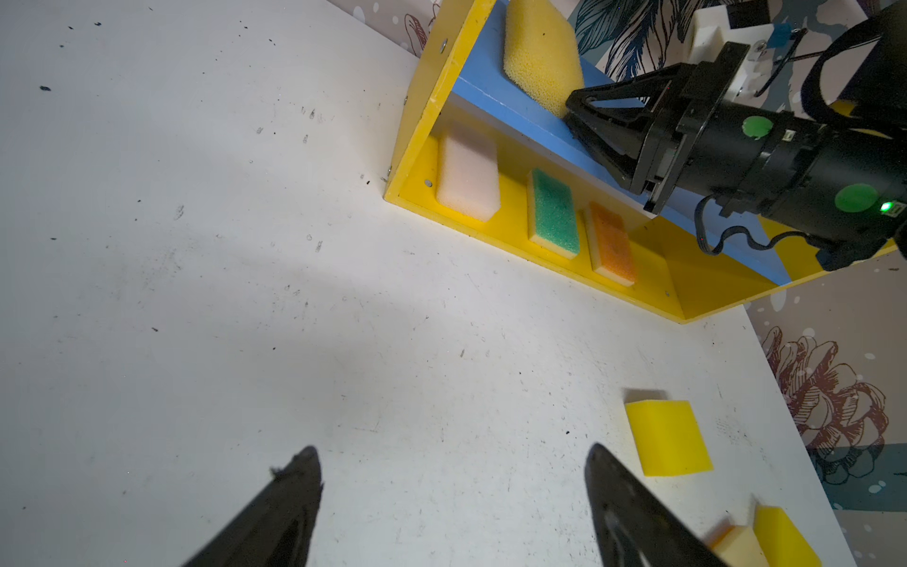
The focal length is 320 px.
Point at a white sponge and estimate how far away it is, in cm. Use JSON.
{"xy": [467, 152], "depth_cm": 37.8}
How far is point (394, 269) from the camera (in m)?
0.31
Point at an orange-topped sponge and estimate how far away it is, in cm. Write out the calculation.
Position in the image: (609, 241)
Edges: (600, 205), (617, 282)
Apparent span = √((617 - 600)² + (282 - 205)²) = 79 px
Real span ≈ 11.7 cm
Depth = focal length · real span / apparent span = 320 · 11.7 / 79 = 47.4 cm
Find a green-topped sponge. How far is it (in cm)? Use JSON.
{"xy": [552, 215], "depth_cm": 41.7}
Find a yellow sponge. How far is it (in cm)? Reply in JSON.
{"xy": [543, 69], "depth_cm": 25.3}
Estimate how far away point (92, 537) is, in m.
0.16
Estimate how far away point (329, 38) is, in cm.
41.1
